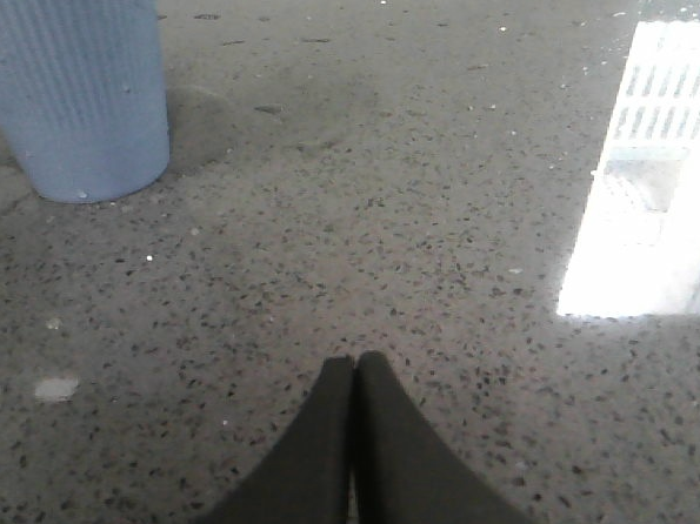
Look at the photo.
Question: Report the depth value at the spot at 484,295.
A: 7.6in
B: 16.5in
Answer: A

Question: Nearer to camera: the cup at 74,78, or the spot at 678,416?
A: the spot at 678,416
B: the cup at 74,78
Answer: A

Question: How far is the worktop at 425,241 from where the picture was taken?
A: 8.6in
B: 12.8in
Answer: A

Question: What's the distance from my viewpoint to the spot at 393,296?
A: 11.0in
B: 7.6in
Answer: B

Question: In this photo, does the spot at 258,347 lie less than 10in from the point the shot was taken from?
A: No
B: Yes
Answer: B

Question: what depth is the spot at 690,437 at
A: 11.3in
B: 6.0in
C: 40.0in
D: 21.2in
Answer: B

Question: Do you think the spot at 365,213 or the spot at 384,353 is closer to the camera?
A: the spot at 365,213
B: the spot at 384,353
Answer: B

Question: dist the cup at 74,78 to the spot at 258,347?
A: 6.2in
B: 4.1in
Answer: B

